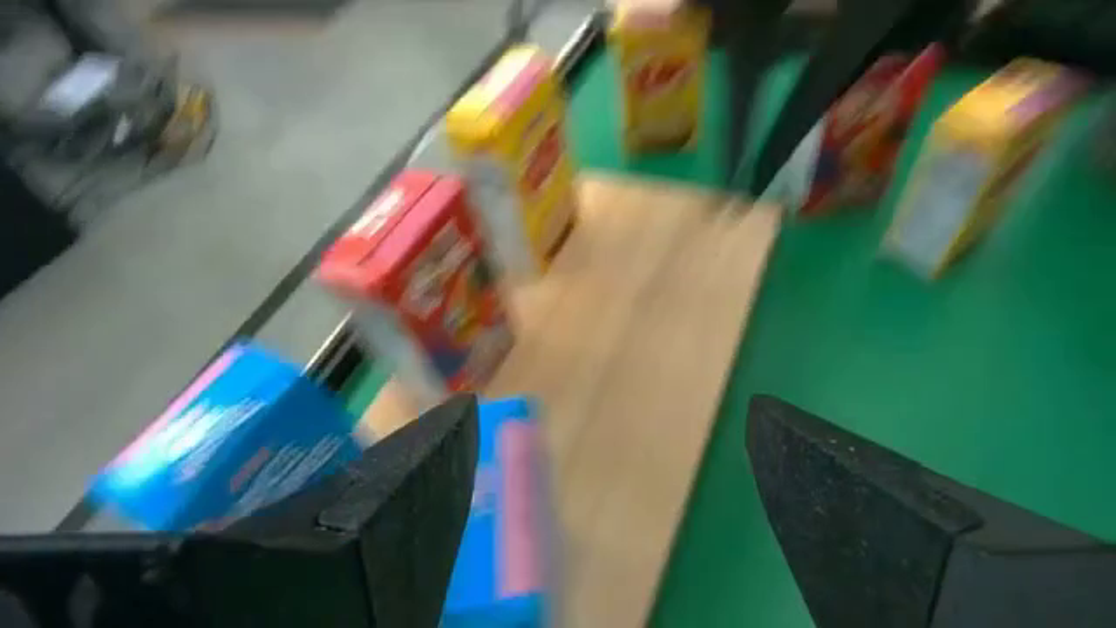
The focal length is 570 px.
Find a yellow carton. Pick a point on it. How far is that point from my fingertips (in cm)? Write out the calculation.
Where the fingertips would meet: at (615, 418), depth ≈ 11.0 cm
Yellow carton: at (506, 121), depth ≈ 31.1 cm
Forward = object depth - fingertip depth = 31.1 - 11.0 = 20.1 cm
Right of the fingertips ≈ -4.1 cm
Down from the fingertips ≈ -12.8 cm
Straight-line distance = √(forward² + right² + down²) = √(20.1² + (-4.1)² + (-12.8)²) = 24.2 cm
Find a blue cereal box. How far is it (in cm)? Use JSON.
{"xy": [250, 436], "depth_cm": 20.3}
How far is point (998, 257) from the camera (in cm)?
41.1
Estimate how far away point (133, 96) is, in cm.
282.6
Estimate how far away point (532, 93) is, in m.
0.327
